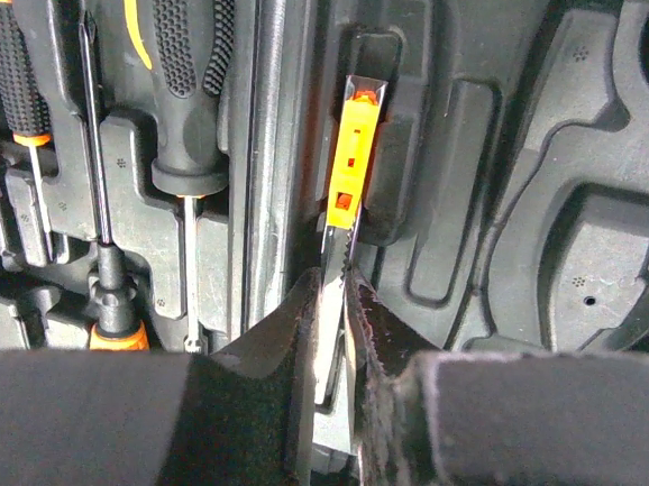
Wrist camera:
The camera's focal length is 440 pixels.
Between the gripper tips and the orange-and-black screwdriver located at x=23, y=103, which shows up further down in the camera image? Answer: the gripper tips
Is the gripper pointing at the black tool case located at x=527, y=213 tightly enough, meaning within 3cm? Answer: no
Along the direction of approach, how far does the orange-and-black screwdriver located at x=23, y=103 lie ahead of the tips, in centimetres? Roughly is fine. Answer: roughly 4cm
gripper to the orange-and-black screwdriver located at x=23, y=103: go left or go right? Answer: left
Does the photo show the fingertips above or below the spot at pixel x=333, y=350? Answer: above
